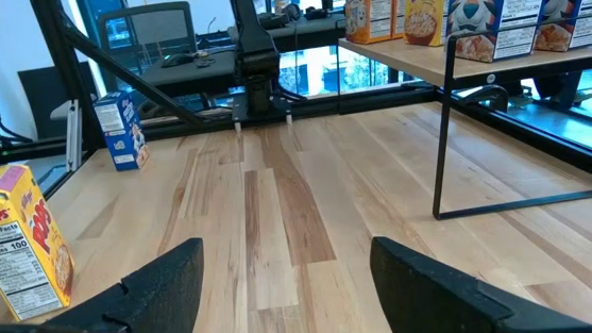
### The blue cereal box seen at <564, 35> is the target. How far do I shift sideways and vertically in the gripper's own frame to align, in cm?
26.9 centimeters right, 8.0 centimeters up

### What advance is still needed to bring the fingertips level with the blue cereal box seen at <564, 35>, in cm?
25.0 centimeters

